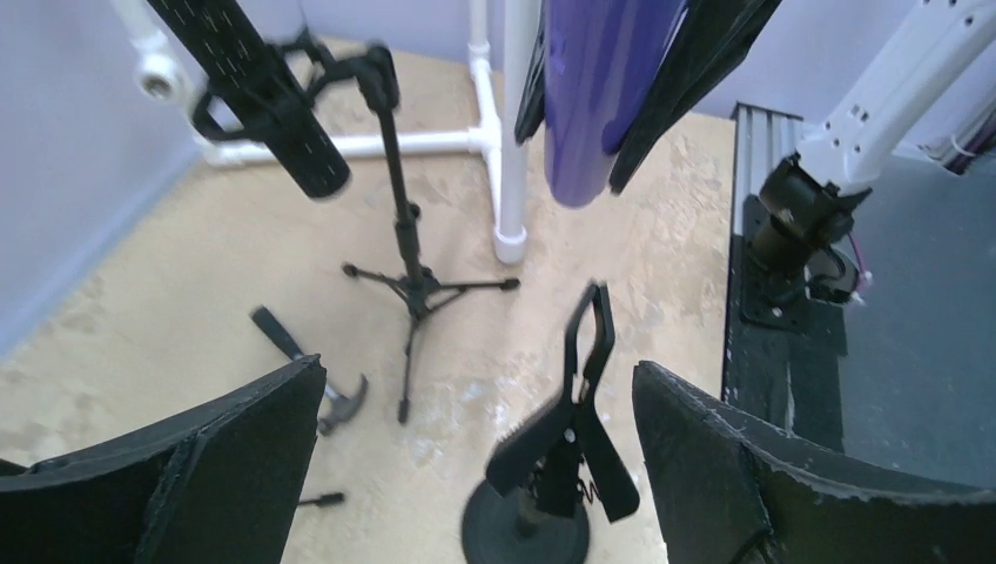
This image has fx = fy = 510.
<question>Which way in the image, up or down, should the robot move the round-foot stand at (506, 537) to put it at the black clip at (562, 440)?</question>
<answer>Up.</answer>
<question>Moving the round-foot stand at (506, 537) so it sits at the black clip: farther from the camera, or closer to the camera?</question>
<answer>Closer.</answer>
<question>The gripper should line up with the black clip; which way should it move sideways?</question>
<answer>Right.</answer>
